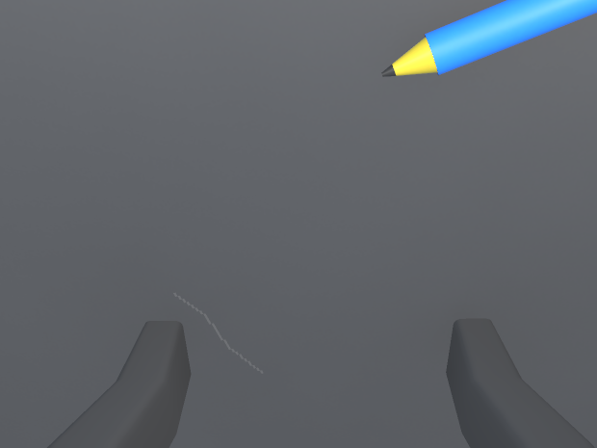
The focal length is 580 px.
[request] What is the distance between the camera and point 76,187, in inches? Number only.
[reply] 5.4
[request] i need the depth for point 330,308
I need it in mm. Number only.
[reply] 152
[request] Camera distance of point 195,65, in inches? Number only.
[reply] 4.7
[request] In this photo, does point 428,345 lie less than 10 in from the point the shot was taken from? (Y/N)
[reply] Y
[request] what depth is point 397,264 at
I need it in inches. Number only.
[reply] 5.7
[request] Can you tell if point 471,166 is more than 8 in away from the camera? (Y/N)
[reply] N
